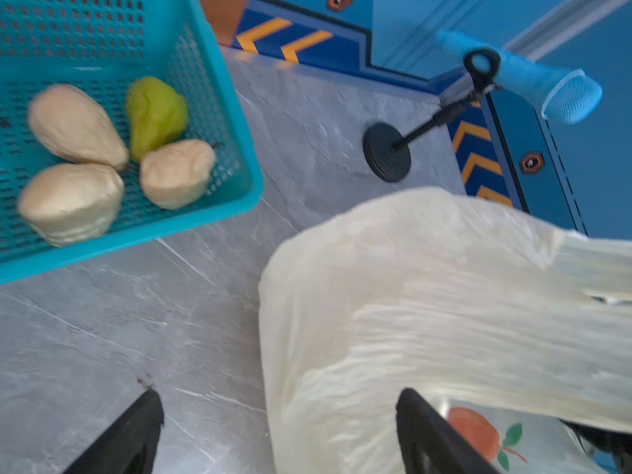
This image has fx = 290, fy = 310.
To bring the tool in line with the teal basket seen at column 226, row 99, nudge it left.
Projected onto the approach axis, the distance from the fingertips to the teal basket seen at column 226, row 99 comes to 11.1 in.
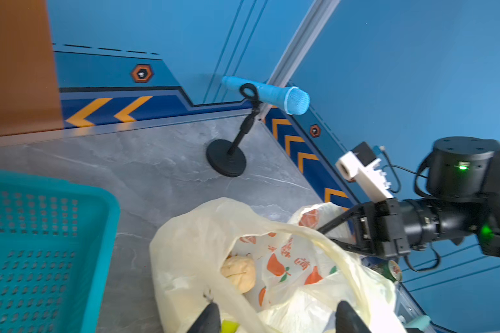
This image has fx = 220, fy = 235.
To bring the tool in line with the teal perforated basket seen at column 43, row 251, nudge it left.
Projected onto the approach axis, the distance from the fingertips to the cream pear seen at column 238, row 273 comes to 8.7 in.
